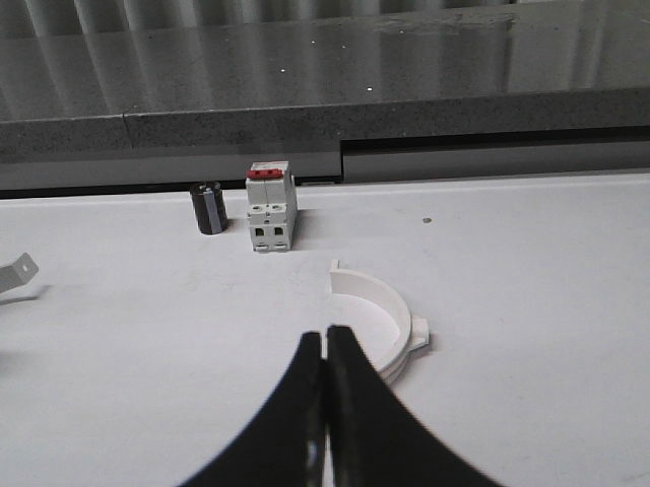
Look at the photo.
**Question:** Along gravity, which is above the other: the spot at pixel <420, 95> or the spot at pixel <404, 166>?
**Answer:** the spot at pixel <420, 95>

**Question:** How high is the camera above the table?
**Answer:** 0.253 meters

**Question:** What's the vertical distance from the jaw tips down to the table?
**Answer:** 0.166 meters

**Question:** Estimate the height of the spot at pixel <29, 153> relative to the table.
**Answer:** 0.054 meters

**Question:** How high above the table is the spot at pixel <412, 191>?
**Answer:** 0.000 meters

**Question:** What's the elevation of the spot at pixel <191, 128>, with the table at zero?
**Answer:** 0.080 meters

